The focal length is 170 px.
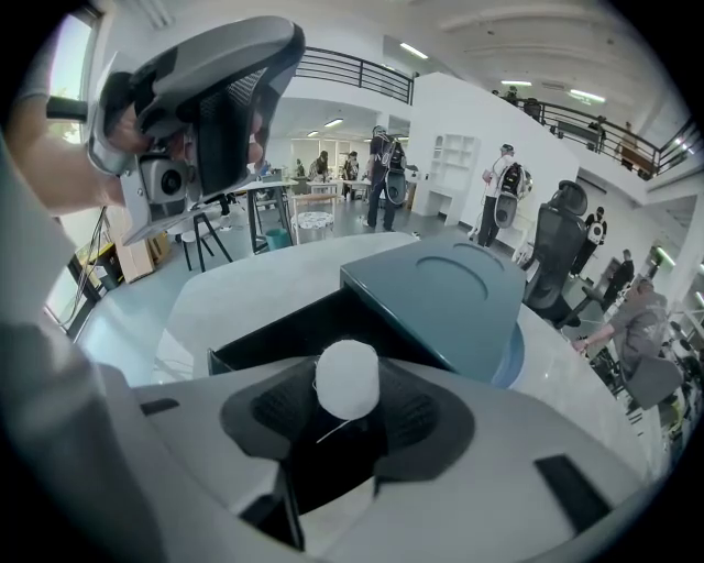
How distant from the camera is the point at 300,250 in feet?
1.262

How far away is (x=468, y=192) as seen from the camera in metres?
2.864

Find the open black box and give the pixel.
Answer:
(289, 327)

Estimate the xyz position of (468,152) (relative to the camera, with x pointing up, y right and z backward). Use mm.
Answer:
(2555, 2414, -2472)

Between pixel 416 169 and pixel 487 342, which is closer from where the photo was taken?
pixel 487 342

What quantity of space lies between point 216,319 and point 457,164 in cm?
433.2

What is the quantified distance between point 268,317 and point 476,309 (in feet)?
0.832

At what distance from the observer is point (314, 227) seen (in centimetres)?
138.2

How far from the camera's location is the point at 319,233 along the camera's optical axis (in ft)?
7.341

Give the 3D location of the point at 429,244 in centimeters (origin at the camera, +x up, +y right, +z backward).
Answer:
(4.3, 10.7, -20.8)

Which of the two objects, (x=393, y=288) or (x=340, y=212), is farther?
(x=340, y=212)

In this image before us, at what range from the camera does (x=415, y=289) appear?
5.38 inches

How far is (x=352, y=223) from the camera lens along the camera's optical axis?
2.861 m

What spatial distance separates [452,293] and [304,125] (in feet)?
23.337

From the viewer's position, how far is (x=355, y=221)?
9.699ft

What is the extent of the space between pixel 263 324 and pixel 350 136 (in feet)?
22.982

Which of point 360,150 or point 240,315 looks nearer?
point 240,315

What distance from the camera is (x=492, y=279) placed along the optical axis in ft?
0.513
